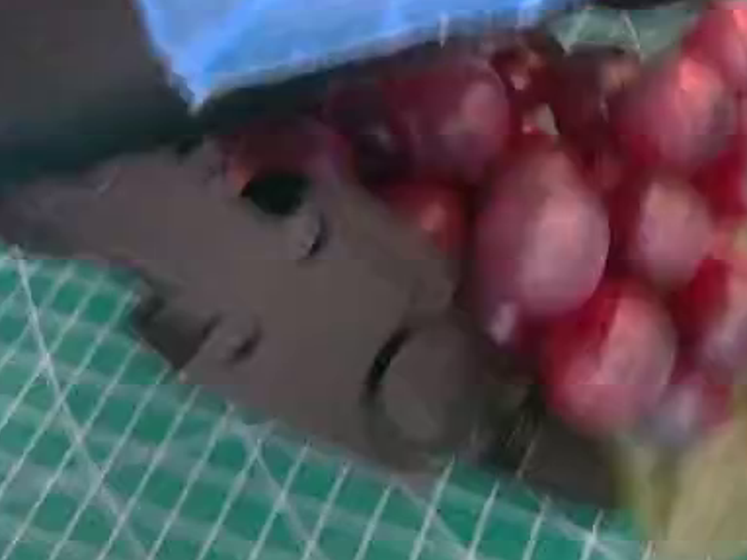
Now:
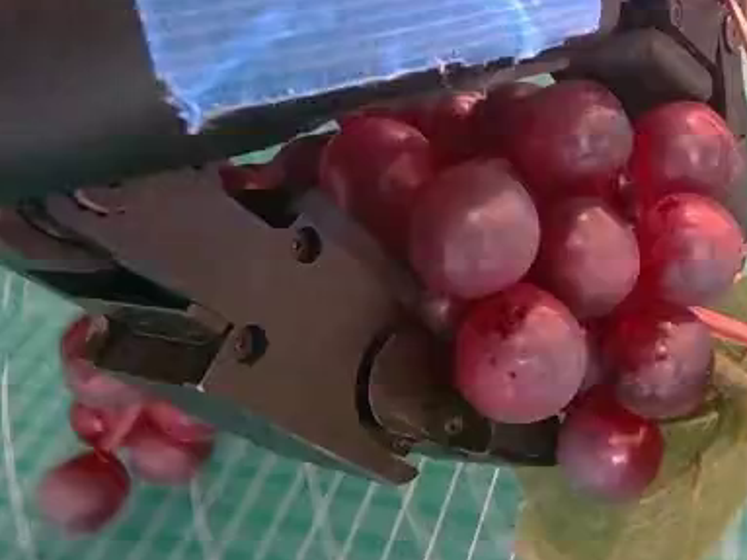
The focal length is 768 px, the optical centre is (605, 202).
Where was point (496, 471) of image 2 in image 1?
hidden
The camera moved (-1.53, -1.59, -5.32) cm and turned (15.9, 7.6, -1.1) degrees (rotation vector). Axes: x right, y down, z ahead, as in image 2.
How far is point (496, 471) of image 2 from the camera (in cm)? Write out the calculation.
Same point in image 1: hidden, so can't triangulate
Estimated depth ≈ 19.3 cm
